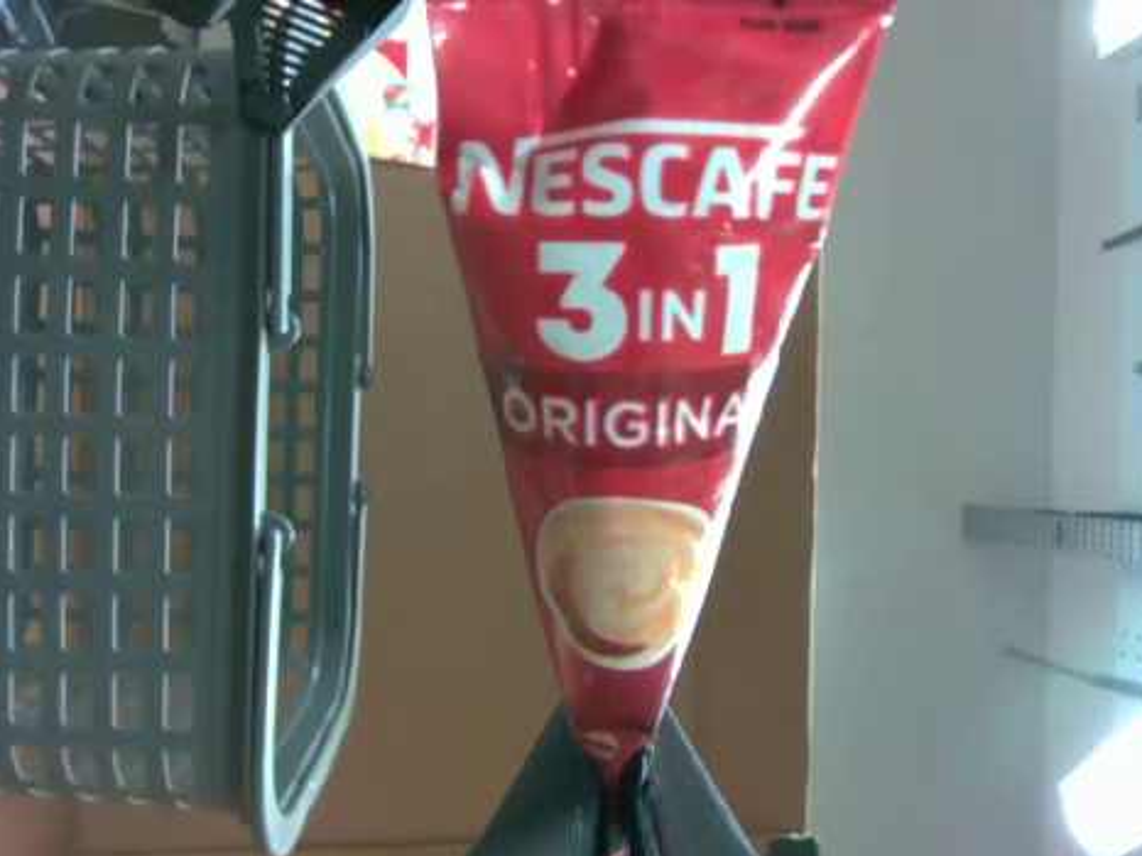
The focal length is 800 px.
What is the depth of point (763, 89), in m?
0.061
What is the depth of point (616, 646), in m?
0.071
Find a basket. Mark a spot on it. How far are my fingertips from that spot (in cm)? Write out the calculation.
Where the fingertips would meet: at (613, 731), depth ≈ 9.5 cm
Basket: at (101, 494), depth ≈ 36.1 cm
Forward = object depth - fingertip depth = 36.1 - 9.5 = 26.6 cm
Right of the fingertips ≈ -23.5 cm
Down from the fingertips ≈ -0.9 cm
Total distance = √(forward² + right² + down²) = √(26.6² + (-23.5)² + (-0.9)²) = 35.5 cm
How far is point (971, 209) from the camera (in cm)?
314.1
